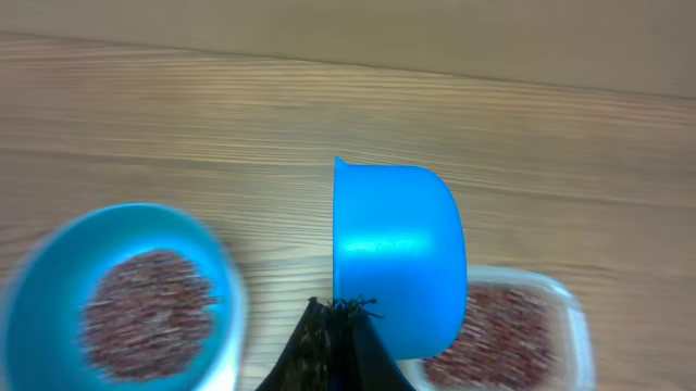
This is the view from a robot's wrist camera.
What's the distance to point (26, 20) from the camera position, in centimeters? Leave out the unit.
43.3
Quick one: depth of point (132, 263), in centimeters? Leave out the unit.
32.2
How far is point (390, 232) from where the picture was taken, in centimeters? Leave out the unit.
11.7
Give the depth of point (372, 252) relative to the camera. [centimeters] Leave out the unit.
11.4
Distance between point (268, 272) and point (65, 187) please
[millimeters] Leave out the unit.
248
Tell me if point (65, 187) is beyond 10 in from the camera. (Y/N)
Y
